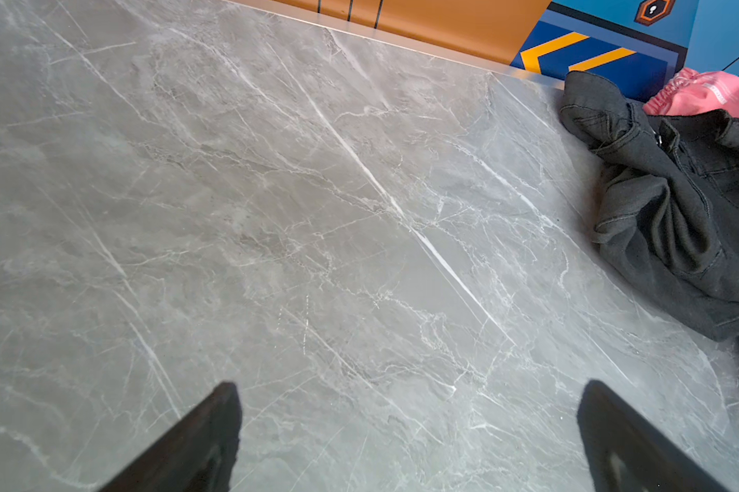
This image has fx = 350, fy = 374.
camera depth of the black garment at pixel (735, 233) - 14.5 inches
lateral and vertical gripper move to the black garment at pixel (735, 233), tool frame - 13.5 inches to the right, then 4.1 inches down
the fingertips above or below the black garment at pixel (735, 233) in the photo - below
